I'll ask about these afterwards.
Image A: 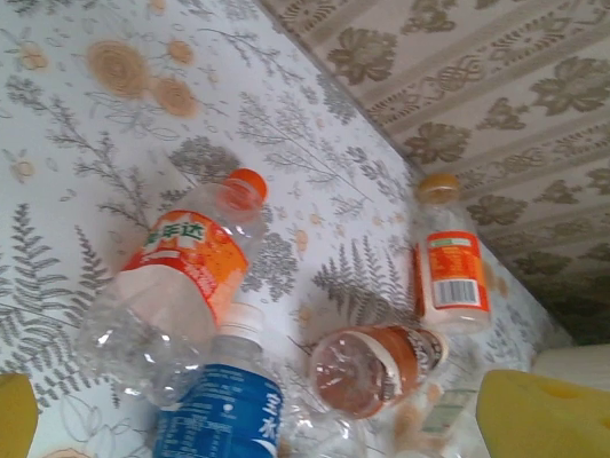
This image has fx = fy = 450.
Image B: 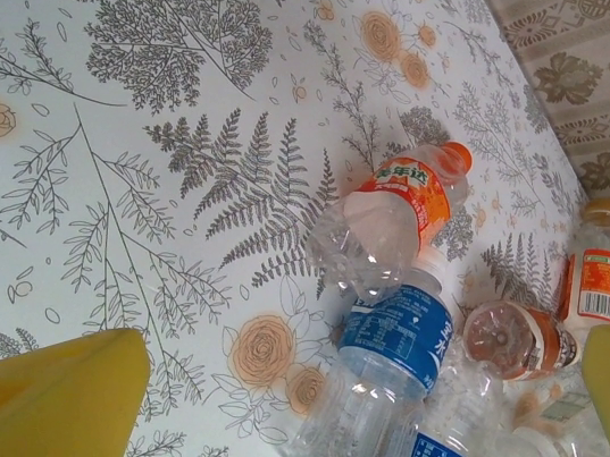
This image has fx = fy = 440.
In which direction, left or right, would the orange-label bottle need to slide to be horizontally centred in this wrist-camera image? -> left
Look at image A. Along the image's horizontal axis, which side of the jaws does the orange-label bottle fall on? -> left
